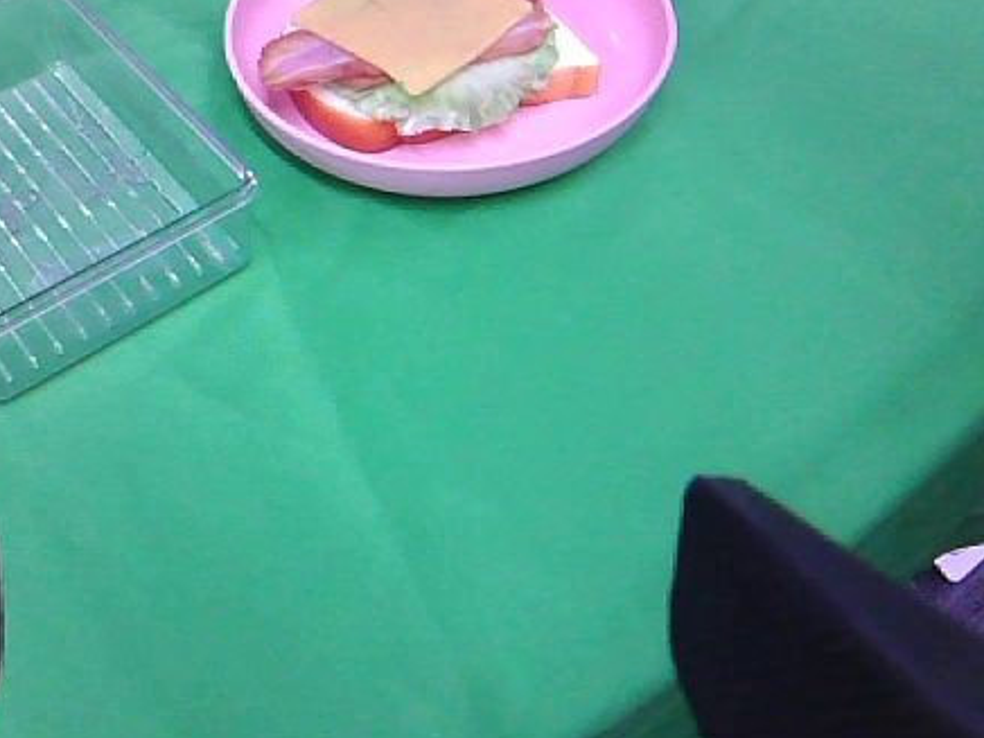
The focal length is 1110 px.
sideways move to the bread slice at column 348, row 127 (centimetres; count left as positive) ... -1.3
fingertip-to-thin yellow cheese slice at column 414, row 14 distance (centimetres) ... 42.1
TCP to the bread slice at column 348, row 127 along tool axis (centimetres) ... 38.6
